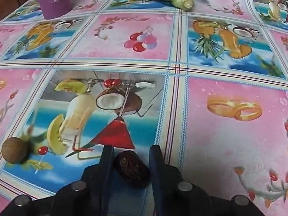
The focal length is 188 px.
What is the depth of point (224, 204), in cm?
6.9
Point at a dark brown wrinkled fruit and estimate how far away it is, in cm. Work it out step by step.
Position in the image: (132, 169)
Edges: (121, 178), (142, 161)
Apparent size = √((142 − 121)² + (178 − 161)²) = 27 px
Actual size ≈ 1.8 cm
Distance = focal length × actual size ÷ apparent size = 188 × 1.8 ÷ 27 = 12.5 cm
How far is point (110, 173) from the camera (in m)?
0.099
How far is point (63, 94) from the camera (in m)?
0.182
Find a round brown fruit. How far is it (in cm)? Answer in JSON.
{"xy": [15, 150], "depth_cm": 12.9}
